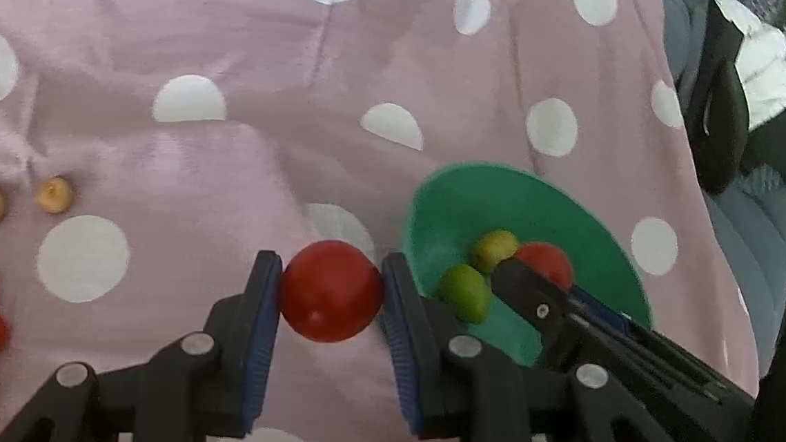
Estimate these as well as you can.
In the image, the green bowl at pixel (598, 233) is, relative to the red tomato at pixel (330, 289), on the right.
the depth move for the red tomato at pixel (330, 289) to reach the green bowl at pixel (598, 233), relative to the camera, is farther
